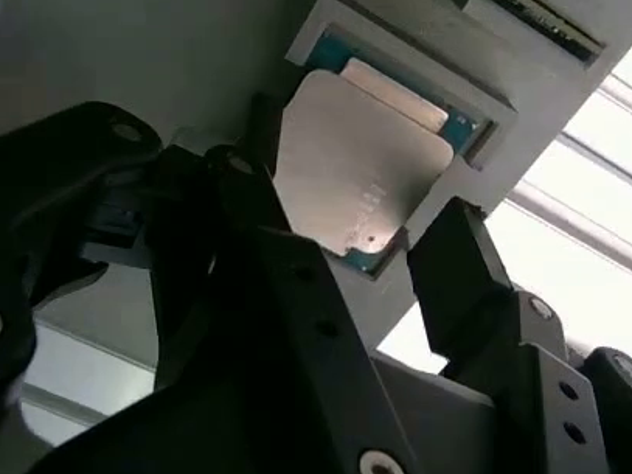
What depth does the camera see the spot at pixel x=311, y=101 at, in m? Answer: 0.146
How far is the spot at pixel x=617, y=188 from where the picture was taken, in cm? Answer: 18.1
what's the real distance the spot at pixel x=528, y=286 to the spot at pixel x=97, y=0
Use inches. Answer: 6.0
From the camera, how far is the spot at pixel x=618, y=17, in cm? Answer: 14.7
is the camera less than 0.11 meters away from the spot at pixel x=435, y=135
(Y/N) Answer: N.
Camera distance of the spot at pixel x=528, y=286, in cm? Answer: 19.9
